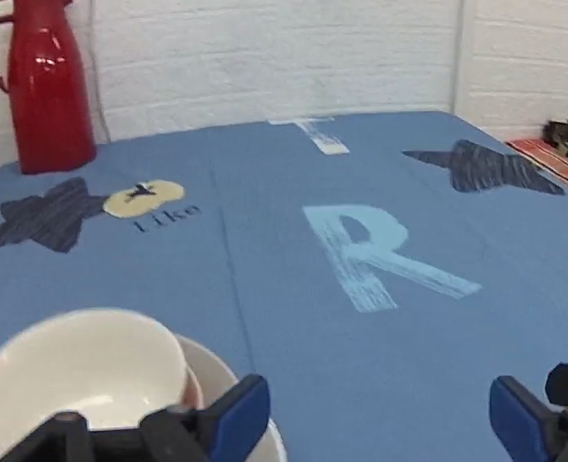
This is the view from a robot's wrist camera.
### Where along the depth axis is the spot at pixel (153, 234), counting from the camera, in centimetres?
54.9

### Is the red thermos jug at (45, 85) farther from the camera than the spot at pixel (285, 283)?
Yes.

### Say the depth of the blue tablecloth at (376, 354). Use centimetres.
36.2

